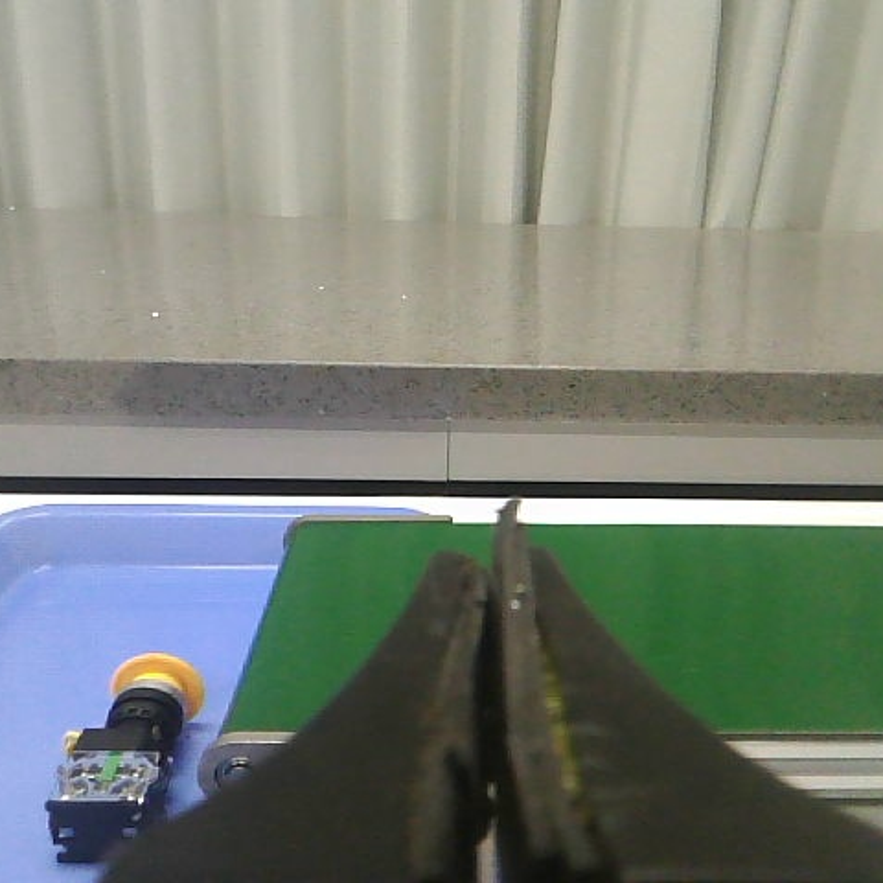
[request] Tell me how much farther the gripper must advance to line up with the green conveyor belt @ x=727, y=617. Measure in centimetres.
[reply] 21.7 cm
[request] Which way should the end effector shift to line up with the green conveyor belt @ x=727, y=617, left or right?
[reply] right
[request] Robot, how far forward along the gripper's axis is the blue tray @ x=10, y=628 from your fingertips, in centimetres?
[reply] 29.2 cm
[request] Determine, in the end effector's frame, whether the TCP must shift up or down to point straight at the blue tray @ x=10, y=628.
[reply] down
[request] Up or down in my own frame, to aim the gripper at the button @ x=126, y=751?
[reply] down
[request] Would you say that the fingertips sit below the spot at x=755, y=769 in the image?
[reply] no
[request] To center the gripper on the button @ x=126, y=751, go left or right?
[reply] left
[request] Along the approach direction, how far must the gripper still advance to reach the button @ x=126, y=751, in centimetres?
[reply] 17.7 cm
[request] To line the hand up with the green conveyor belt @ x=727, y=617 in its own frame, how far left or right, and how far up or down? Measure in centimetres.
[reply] 10.0 cm right / 13.8 cm down
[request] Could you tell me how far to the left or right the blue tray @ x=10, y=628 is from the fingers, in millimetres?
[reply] 233 mm left
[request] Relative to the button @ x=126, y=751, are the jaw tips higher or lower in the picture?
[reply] higher
